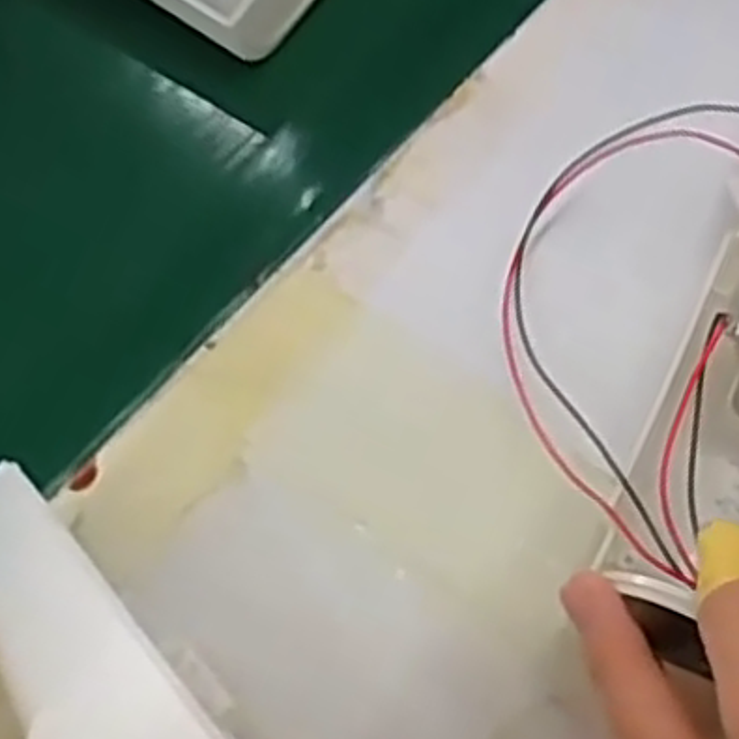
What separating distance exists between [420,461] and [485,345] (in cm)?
3.6

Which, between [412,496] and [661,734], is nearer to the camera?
[661,734]

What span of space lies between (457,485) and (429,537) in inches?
0.60

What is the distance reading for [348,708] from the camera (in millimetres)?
271

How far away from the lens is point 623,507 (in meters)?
0.253

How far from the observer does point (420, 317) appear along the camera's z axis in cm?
31.2

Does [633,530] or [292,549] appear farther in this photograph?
[292,549]

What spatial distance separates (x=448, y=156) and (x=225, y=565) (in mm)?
135

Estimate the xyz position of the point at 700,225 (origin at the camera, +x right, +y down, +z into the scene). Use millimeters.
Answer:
(88, -38, 299)

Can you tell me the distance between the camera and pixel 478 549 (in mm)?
287

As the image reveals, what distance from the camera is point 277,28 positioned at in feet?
1.270

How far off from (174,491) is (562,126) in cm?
15.1

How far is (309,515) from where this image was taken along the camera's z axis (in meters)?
0.293

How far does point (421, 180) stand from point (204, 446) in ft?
0.324

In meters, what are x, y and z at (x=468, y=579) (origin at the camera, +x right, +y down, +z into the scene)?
(0.025, 0.052, 0.284)

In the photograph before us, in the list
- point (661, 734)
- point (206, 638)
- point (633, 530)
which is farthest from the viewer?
point (206, 638)

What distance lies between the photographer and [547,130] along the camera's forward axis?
1.111ft

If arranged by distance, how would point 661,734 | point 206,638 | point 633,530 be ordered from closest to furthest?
1. point 661,734
2. point 633,530
3. point 206,638

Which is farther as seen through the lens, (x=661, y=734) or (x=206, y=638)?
(x=206, y=638)

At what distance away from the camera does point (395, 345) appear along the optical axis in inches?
12.17

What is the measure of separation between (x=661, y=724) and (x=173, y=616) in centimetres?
12.5

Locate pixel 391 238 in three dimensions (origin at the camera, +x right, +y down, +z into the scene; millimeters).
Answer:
(7, -36, 329)

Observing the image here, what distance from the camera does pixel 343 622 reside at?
0.280 meters
